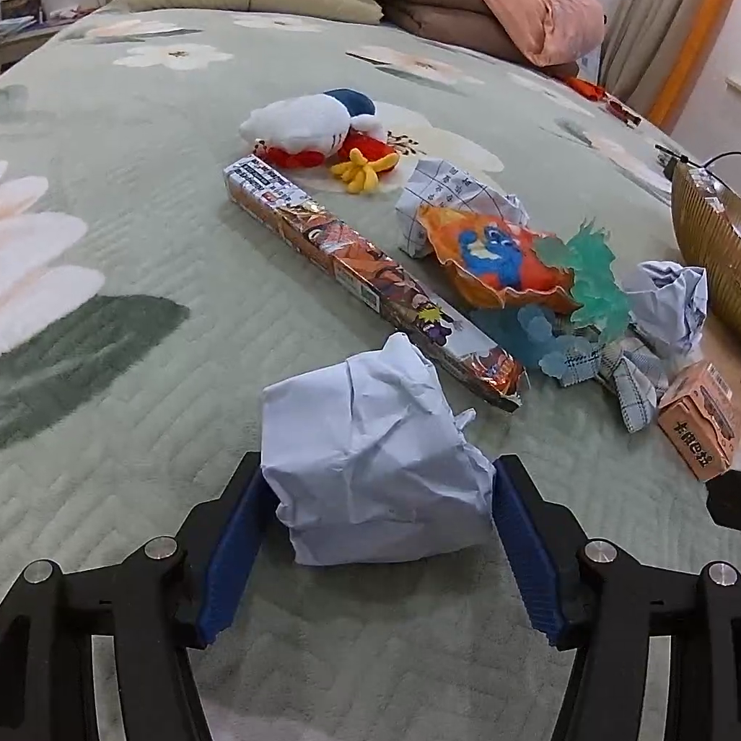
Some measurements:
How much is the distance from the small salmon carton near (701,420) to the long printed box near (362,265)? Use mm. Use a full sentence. The distance of the small salmon carton from the long printed box is about 159 millimetres.
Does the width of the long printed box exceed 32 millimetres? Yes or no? No.
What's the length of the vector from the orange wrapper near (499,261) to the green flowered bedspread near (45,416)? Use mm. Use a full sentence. The straight-line distance between the orange wrapper and the green flowered bedspread is 163 millimetres.
